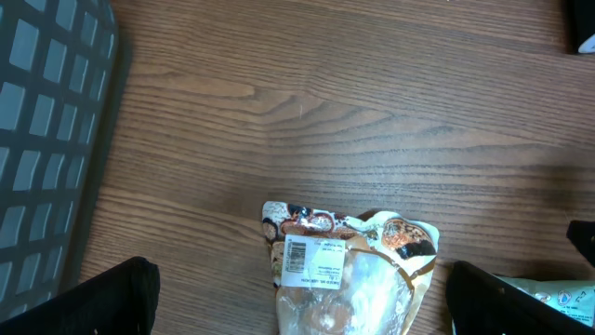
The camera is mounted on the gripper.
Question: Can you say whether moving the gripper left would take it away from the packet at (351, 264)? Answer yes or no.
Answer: yes

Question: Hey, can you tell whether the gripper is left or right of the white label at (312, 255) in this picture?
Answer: left

